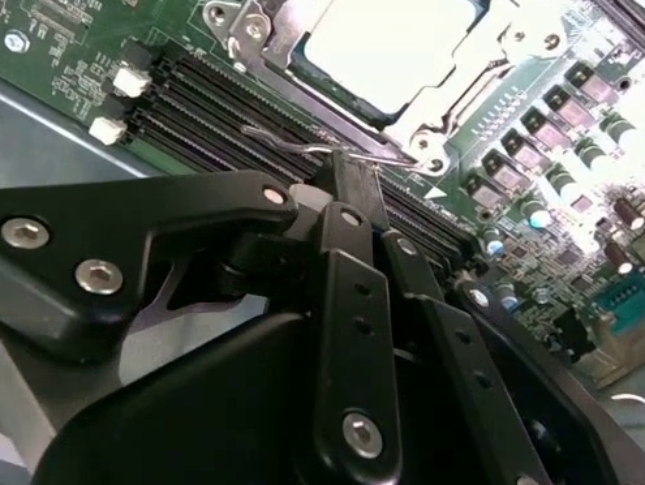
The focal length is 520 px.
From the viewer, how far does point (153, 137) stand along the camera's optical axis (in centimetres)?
18.5

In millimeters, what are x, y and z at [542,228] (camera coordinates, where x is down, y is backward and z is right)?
(-6, -213, 90)

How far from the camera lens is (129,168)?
18.9cm

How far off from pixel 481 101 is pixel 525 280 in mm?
91

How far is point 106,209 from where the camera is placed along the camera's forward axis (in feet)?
0.280

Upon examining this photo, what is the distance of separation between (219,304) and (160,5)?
0.107 metres

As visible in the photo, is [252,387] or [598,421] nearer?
[252,387]

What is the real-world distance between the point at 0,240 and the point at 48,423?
2.6cm

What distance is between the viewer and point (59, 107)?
183 mm

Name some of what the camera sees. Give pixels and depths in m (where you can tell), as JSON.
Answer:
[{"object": "motherboard", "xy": [63, 25], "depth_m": 0.166}, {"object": "thin wire lever", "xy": [309, 149]}, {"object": "cpu", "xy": [394, 17], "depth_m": 0.157}]

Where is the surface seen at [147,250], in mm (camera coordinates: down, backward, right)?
(1, -83, -28)

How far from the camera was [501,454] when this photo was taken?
0.074 metres

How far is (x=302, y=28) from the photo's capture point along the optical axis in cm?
15.9

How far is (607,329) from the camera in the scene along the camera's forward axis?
23.4 centimetres

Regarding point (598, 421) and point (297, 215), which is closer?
point (598, 421)

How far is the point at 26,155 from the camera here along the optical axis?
0.169m

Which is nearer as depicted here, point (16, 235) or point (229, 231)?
point (16, 235)

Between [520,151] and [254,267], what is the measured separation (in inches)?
4.66
